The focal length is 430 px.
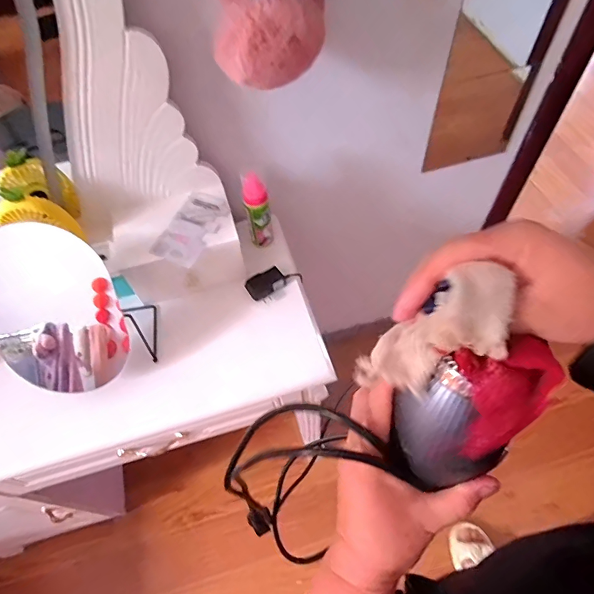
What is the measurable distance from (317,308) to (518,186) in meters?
0.50

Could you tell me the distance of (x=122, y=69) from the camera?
0.56 metres

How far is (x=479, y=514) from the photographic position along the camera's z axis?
112.0 centimetres

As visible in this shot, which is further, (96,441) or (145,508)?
(145,508)

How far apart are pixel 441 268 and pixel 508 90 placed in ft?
5.14

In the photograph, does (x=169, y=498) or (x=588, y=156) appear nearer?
(x=169, y=498)

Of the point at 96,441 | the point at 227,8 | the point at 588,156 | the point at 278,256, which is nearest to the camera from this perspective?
the point at 227,8

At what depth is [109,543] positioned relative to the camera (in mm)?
1109

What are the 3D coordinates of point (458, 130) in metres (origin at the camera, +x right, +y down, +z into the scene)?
(0.599, -0.618, 1.603)

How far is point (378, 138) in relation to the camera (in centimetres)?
82.7

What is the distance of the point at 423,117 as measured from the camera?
0.80 metres

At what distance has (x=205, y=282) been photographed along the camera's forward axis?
29.47 inches

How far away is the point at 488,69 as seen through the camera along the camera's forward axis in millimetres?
1509

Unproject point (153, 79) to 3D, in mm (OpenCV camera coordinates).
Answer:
(-193, -293, 580)

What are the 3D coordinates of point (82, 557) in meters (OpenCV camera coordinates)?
(-0.543, 0.658, 1.088)

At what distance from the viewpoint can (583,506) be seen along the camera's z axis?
1.10 metres

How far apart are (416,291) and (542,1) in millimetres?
1455

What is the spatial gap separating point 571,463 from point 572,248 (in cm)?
114.9

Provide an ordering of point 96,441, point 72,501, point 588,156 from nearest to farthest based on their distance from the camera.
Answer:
point 96,441 < point 72,501 < point 588,156

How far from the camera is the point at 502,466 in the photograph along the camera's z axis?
1.15 m

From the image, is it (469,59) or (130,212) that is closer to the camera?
(130,212)

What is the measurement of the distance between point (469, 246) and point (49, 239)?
523mm

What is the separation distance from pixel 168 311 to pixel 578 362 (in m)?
0.63
